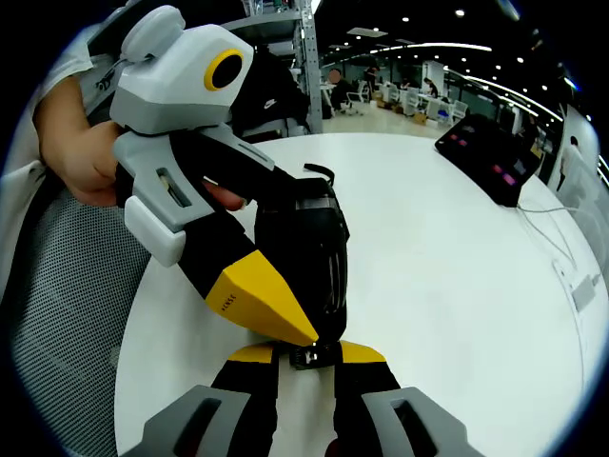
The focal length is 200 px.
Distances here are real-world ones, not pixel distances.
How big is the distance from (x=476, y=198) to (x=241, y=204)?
0.32m

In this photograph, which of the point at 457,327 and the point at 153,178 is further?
the point at 457,327

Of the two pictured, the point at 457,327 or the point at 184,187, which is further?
the point at 457,327

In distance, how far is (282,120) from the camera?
0.94 m

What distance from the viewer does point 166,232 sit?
0.203ft

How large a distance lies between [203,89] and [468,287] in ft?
0.77

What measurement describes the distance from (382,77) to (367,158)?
5459 millimetres

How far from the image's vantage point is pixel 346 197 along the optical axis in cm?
25.5

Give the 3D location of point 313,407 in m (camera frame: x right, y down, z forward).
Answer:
(0.004, 0.102, 0.093)

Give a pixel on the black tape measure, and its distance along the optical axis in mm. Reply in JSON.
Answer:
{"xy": [310, 238], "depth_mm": 97}

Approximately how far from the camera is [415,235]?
19.3 centimetres

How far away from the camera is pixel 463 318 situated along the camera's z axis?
114mm

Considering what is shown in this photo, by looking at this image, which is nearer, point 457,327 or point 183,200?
point 183,200

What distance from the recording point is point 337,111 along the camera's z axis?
11.535 ft

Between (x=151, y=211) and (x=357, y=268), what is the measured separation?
0.16 meters

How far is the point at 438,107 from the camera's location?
2.83 m

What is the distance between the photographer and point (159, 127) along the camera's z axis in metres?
0.07

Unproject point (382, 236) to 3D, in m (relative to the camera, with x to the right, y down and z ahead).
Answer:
(0.078, -0.005, 0.200)
